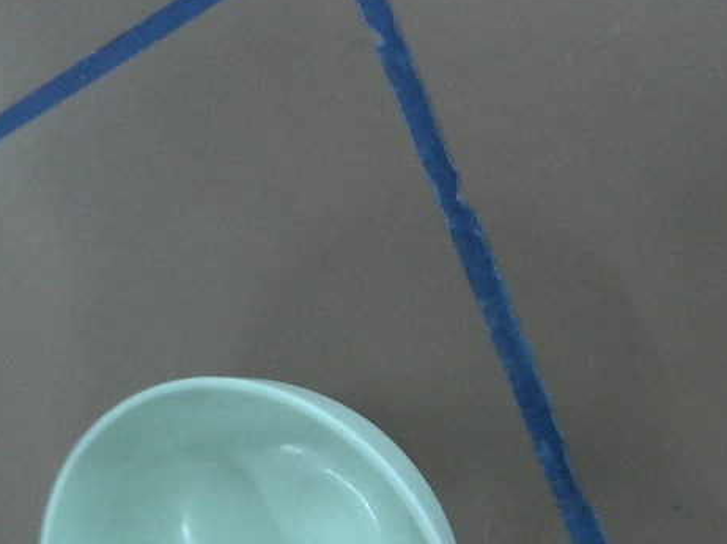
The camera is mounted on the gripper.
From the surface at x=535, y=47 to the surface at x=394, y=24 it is 4.6 centimetres.
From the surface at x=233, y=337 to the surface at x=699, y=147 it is 16.1 centimetres.
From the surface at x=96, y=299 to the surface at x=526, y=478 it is 17.0 centimetres.
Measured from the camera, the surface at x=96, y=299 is 27.9 centimetres away.
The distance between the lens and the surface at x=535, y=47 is 21.9 centimetres.
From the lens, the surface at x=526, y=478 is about 22.7 centimetres away.
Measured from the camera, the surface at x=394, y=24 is 23.4 centimetres away.
